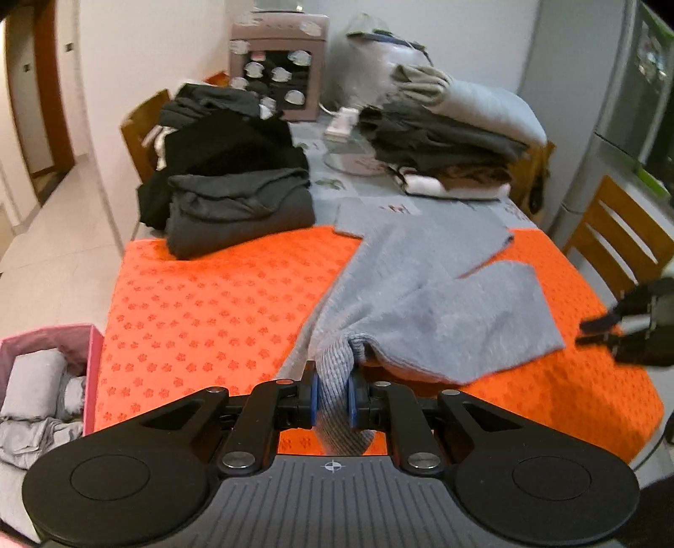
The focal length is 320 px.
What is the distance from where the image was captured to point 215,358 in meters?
0.307

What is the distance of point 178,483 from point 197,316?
1.042ft

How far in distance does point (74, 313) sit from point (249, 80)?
132.8cm

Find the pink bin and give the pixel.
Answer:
(50, 371)

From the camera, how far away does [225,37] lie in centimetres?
74.0

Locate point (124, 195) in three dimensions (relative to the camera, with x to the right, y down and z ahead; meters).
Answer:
(-0.859, -0.402, 1.045)

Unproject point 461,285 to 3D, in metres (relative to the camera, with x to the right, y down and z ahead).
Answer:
(0.155, -0.010, 0.364)

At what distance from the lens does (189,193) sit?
0.374 m

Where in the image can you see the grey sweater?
(421, 304)

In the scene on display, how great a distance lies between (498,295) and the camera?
1.202 feet

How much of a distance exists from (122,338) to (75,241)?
6.255ft

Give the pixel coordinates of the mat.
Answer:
(202, 304)

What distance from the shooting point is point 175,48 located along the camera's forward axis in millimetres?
711

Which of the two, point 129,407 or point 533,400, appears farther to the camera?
point 533,400

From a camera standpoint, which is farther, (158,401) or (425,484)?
(158,401)

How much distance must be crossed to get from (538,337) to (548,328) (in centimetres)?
3.1

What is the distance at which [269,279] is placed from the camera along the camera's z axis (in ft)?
1.281

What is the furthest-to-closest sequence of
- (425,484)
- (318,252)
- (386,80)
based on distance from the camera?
(386,80) > (318,252) > (425,484)

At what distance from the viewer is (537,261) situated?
498 mm

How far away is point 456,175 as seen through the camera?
1.805 ft
